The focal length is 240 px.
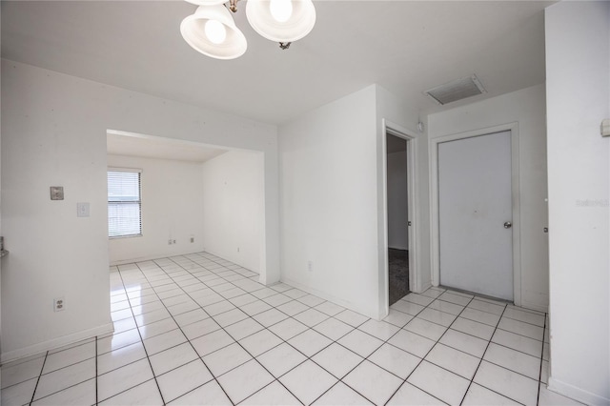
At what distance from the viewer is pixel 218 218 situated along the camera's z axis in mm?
5805

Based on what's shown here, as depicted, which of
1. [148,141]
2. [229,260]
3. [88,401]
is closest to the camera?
[88,401]

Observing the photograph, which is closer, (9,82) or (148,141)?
(9,82)

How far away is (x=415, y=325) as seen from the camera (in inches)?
97.1

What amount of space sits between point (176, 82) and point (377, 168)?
2267 millimetres

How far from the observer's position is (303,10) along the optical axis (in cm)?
108

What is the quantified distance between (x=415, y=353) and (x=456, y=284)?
1802mm

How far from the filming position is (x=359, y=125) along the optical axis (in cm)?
272

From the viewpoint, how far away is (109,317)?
2.47 meters

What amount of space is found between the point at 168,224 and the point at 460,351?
6155mm

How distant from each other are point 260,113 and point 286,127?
51 centimetres

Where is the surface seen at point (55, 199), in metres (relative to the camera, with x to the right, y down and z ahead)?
(-2.31, -0.03, 2.22)

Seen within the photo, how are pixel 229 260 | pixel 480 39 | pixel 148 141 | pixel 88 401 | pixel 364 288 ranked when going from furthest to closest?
pixel 229 260, pixel 148 141, pixel 364 288, pixel 480 39, pixel 88 401

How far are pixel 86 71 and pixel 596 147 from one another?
3.97m

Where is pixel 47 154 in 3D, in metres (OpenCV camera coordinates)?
(-2.36, -0.44, 2.19)

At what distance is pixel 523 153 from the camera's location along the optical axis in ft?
9.16

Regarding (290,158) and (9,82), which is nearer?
(9,82)

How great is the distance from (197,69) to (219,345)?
2.55m

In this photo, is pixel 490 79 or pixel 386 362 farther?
pixel 490 79

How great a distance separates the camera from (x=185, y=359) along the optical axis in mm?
1998

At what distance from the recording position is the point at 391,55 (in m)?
2.07

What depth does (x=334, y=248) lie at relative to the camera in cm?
306

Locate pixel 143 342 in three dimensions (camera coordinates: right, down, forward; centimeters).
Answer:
(-153, 132, 226)
